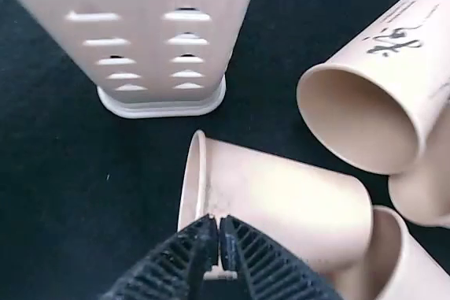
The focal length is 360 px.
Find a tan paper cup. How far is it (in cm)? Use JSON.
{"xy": [371, 102], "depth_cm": 21.7}
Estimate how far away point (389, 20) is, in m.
0.185
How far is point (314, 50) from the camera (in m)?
0.226
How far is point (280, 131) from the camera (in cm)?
22.0
